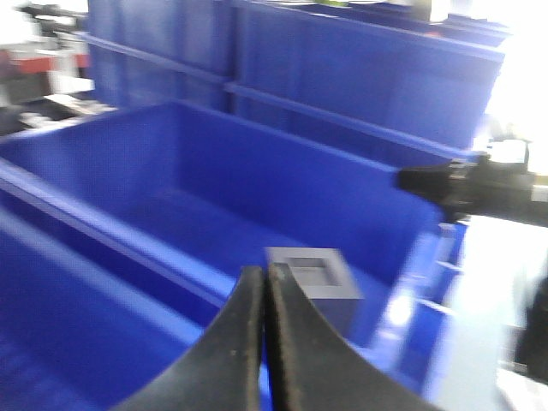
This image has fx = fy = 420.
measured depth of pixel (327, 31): 70 cm
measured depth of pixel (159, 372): 31 cm
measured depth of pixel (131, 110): 64 cm
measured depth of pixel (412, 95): 67 cm
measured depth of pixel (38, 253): 35 cm
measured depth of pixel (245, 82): 84 cm
